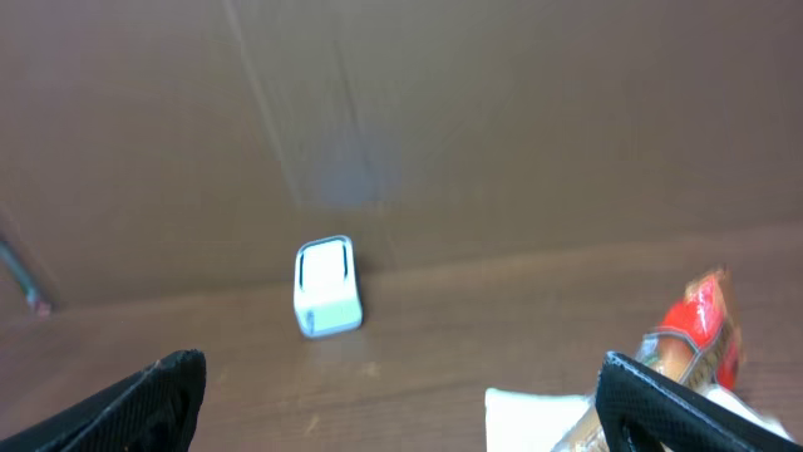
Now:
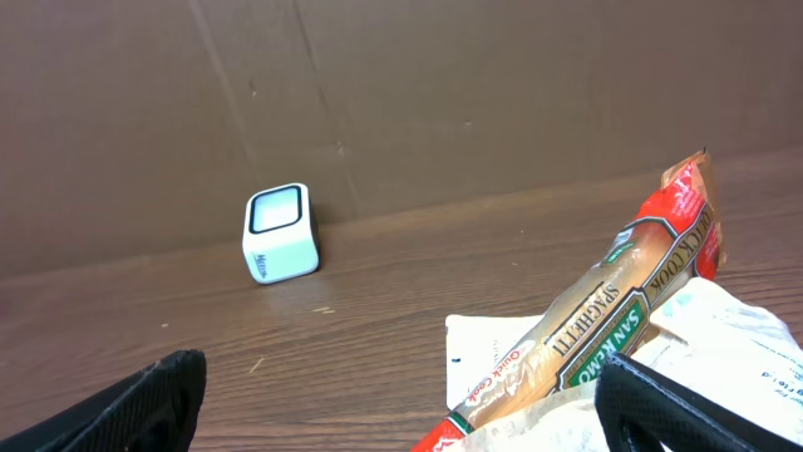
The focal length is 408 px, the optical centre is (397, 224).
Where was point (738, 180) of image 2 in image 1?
[765, 254]
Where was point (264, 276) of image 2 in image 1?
[312, 332]
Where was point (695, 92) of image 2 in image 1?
[723, 166]
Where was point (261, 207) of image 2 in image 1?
[309, 259]
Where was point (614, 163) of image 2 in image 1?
[642, 228]
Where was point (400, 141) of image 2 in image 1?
[437, 202]
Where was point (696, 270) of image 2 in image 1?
[717, 381]
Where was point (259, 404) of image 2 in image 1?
out of view
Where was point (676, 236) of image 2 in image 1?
[698, 353]
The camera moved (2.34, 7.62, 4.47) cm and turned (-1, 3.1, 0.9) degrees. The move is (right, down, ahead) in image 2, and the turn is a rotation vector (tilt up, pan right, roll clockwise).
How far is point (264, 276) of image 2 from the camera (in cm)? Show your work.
Same point in image 1: (312, 332)
Lens distortion: small
Without the rotation = (312, 332) rotated by (1, -3.1, -0.9) degrees = (291, 327)
Parallax in y = 327 - 276 = 51 px
Pixels from centre = 327 - 224 = 103 px
Depth = (focal length * move down - pixels from centre * move ahead) / parallax = (408 * 7.62 - 103 * 4.47) / 51 = (3108.96 - 460.41) / 51 = 2648.55 / 51 = 51.9 cm
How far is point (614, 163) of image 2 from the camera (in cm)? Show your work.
Same point in image 1: (642, 228)
Lens distortion: small
Without the rotation = (642, 228) rotated by (1, -3.1, -0.9) degrees = (613, 217)
Parallax in y = 217 - 163 = 54 px
Pixels from centre = 217 - 224 = -7 px
Depth = (focal length * move down - pixels from centre * move ahead) / parallax = (408 * 7.62 - (-7) * 4.47) / 54 = (3108.96 - (-31.29)) / 54 = 3140.25 / 54 = 58.2 cm
